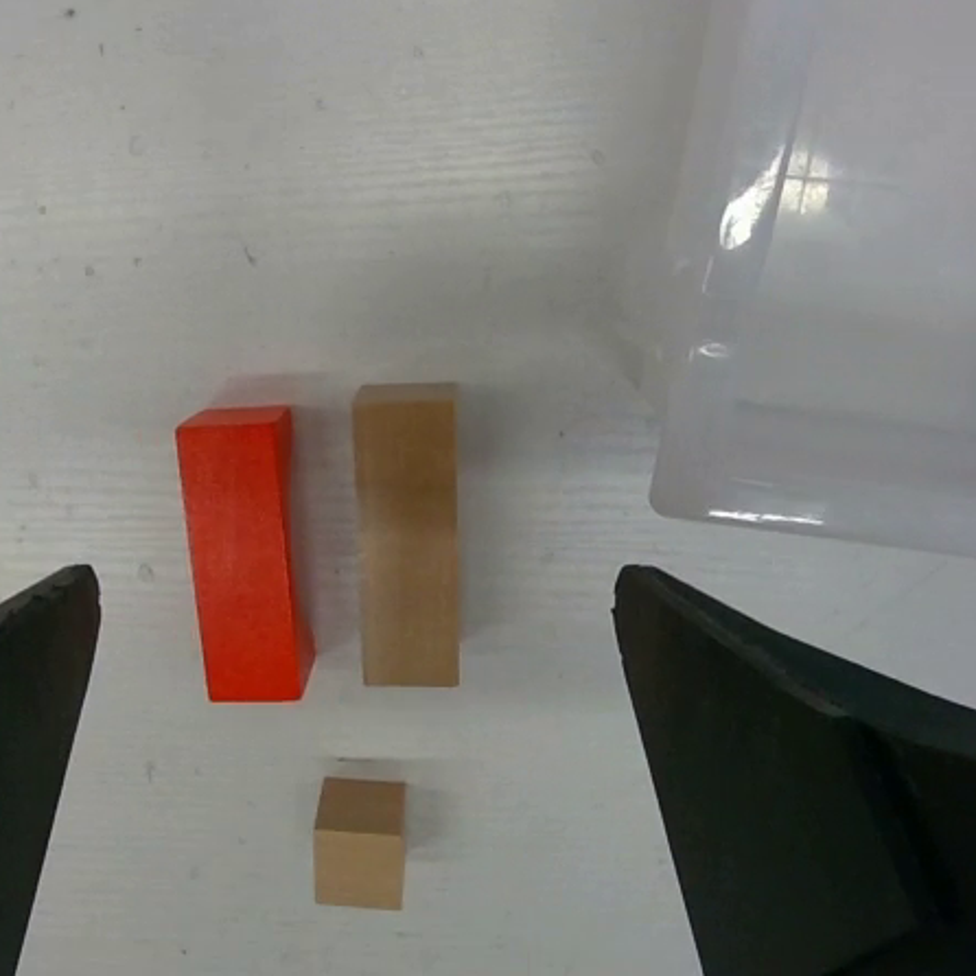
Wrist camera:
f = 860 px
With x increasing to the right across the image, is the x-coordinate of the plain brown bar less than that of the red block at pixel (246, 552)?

no

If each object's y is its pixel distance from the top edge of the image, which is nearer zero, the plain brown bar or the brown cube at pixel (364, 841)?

the plain brown bar

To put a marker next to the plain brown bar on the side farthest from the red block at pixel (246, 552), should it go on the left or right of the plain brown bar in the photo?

right

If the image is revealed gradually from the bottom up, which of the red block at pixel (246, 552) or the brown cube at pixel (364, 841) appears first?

the brown cube

